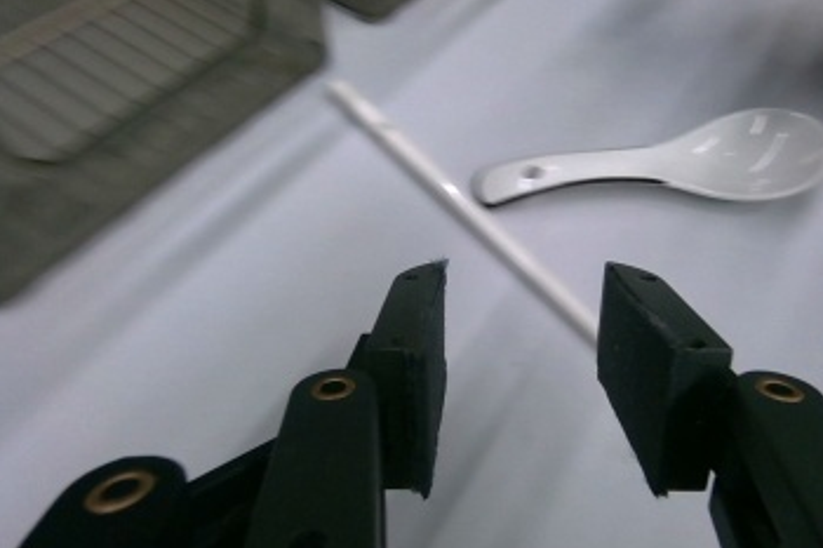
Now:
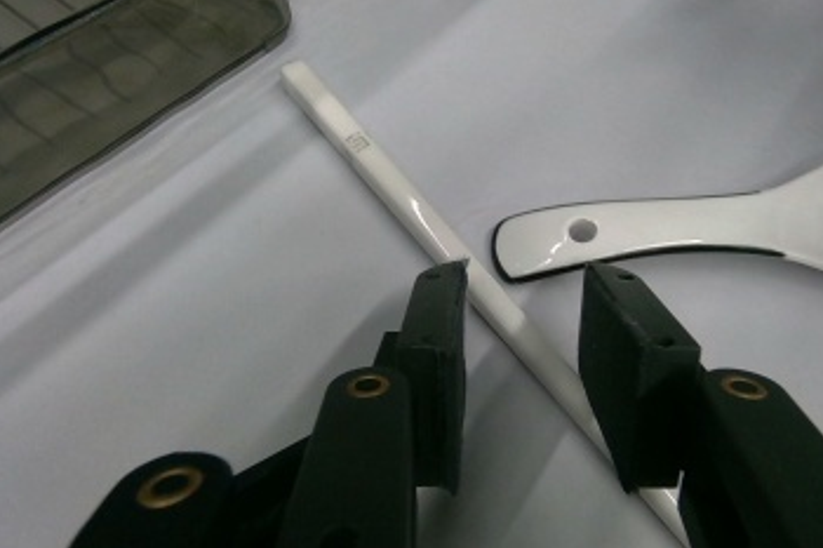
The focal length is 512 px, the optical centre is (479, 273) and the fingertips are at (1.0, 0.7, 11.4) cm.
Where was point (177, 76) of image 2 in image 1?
[257, 92]
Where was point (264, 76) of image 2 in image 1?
[313, 89]
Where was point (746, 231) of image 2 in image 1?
[639, 167]
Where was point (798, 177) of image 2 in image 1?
[677, 135]
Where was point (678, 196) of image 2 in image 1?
[601, 154]
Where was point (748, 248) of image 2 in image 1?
[640, 178]
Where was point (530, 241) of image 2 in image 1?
[498, 180]
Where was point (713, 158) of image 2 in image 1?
[626, 129]
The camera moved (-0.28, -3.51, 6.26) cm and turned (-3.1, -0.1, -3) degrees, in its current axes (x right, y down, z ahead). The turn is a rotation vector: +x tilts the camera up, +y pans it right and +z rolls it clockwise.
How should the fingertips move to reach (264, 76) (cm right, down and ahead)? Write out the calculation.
In image 1: (313, 89)
Lens distortion: small
With the camera's turn undone = (313, 89) rotated by (3.1, 0.1, 3) degrees = (321, 49)
Shift in x = 321 - 264 = 57 px
Pixels from centre = 321 - 479 = -158 px
Depth = (focal length * move right - pixels from centre * move ahead) / shift = (512 * (-0.28) - (-158) * 6.26) / 57 = (-143.36 - (-989.08)) / 57 = 845.72 / 57 = 14.8 cm
Right of the camera = (x - centre x) * depth / focal length = (264 - 479) * 14.8 / 512 = -6.2 cm
Down from the camera = (y - centre y) * depth / focal length = (76 - 273) * 14.8 / 512 = -5.7 cm
From the fingertips = (right, down, depth) - fingertips = (-6.2, -5.7, 14.8) - (1.0, 0.7, 11.4) = (-7.2, -6.4, 3.4) cm
Between the fingers? no
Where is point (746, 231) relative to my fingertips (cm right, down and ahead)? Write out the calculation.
In image 1: (639, 167)
Lens distortion: small
With the camera's turn undone = (639, 167) rotated by (3.1, 0.1, 3) degrees = (648, 146)
Shift in x = 648 - 746 = -98 px
Pixels from centre = 648 - 479 = 169 px
Depth = (focal length * move right - pixels from centre * move ahead) / shift = (512 * (-0.28) - 169 * 6.26) / (-98) = (-143.36 - 1057.94) / (-98) = -1201.3 / (-98) = 12.3 cm
Right of the camera = (x - centre x) * depth / focal length = (746 - 479) * 12.3 / 512 = 6.4 cm
Down from the camera = (y - centre y) * depth / focal length = (231 - 273) * 12.3 / 512 = -1.0 cm
From the fingertips = (right, down, depth) - fingertips = (6.4, -1.0, 12.3) - (1.0, 0.7, 11.4) = (5.4, -1.7, 0.9) cm
Between the fingers? no
